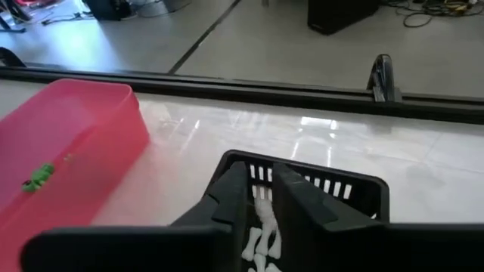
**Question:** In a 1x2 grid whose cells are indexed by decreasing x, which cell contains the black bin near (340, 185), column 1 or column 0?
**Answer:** column 0

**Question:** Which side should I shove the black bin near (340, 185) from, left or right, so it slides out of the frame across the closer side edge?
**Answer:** left

